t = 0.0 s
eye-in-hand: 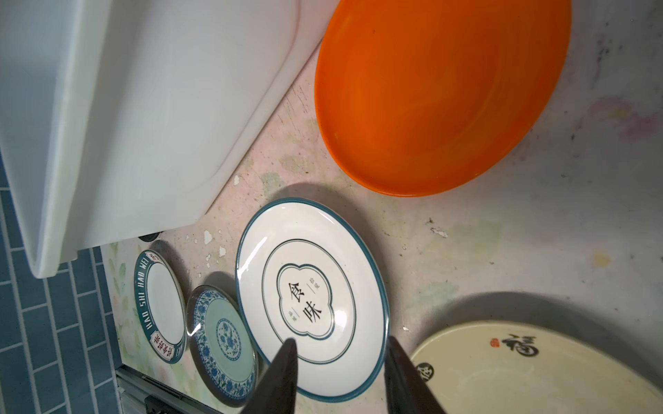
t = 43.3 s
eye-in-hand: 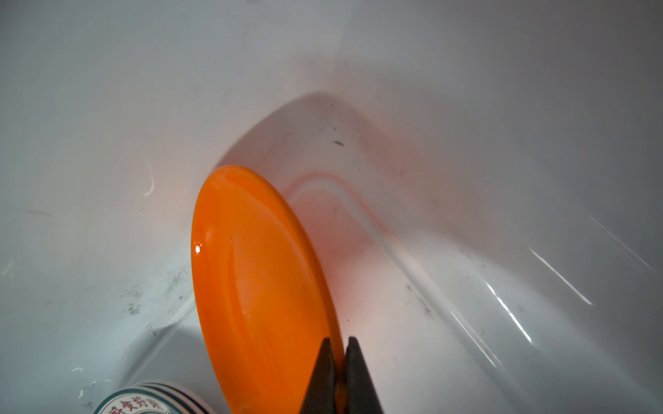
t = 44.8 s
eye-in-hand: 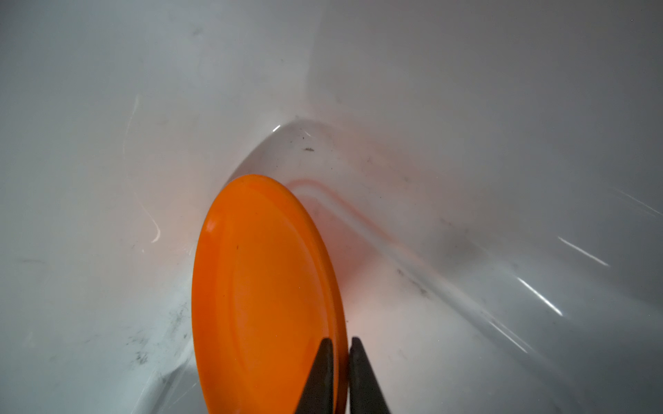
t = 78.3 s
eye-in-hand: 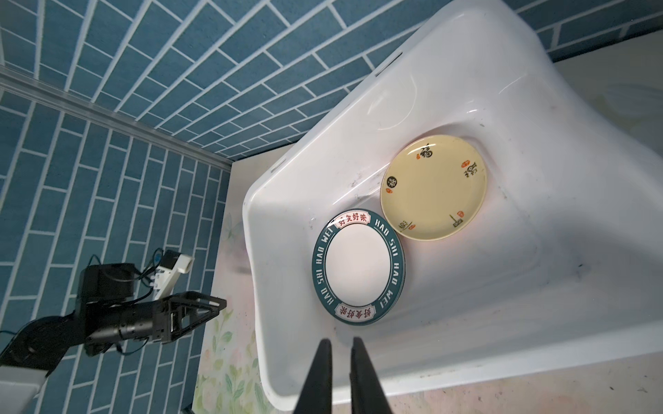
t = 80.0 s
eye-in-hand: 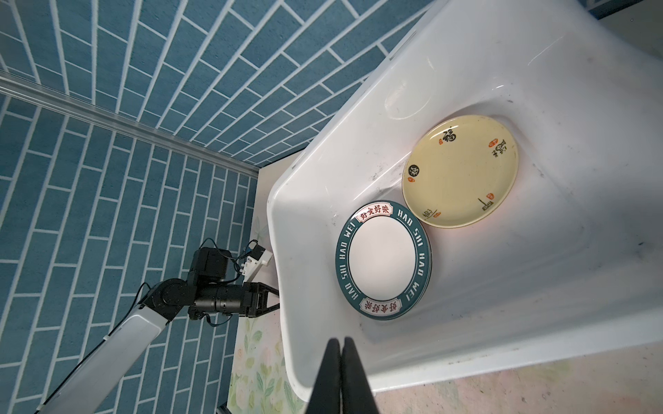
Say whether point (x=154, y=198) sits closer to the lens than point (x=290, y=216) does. nope
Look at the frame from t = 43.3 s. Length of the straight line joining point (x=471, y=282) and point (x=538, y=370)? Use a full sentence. Point (x=538, y=370) lies at a distance from point (x=471, y=282) of about 4 centimetres.
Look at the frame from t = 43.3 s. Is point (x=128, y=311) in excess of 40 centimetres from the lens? nope
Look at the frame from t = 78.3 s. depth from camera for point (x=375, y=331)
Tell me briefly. In camera coordinates, point (x=375, y=331) has a depth of 37 centimetres.
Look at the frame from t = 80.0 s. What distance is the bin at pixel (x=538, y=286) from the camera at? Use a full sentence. Looking through the camera, the bin at pixel (x=538, y=286) is about 26 centimetres away.
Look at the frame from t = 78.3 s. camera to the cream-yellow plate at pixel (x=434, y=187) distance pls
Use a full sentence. The z-distance from the camera to the cream-yellow plate at pixel (x=434, y=187) is 35 centimetres.
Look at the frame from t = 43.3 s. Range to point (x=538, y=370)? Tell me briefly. Looking through the camera, point (x=538, y=370) is about 10 centimetres away.
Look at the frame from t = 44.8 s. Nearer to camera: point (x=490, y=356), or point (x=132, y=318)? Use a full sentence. From the camera's viewpoint, the closer of point (x=490, y=356) and point (x=132, y=318) is point (x=490, y=356).
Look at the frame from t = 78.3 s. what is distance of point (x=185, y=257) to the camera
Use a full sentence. From where the picture was taken, point (x=185, y=257) is about 44 centimetres away.
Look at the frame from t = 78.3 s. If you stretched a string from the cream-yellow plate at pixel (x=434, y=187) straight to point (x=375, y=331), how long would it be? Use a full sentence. The distance of the cream-yellow plate at pixel (x=434, y=187) from point (x=375, y=331) is about 23 centimetres.
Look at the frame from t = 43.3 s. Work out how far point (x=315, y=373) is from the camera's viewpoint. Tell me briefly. Point (x=315, y=373) appears at a camera distance of 7 centimetres.
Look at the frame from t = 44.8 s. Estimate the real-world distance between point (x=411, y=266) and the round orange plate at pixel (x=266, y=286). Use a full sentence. The real-world distance between point (x=411, y=266) and the round orange plate at pixel (x=266, y=286) is approximately 9 centimetres.
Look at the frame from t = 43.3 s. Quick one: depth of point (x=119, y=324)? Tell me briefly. In camera coordinates, point (x=119, y=324) has a depth of 19 centimetres.
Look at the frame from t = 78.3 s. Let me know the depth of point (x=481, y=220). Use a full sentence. As far as I can tell, point (x=481, y=220) is 32 centimetres from the camera.
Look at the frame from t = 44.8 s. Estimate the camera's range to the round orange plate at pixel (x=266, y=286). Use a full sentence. The round orange plate at pixel (x=266, y=286) has a depth from the camera of 14 centimetres.
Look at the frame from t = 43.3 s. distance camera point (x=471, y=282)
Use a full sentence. The distance between the camera and point (x=471, y=282) comes out to 11 centimetres.
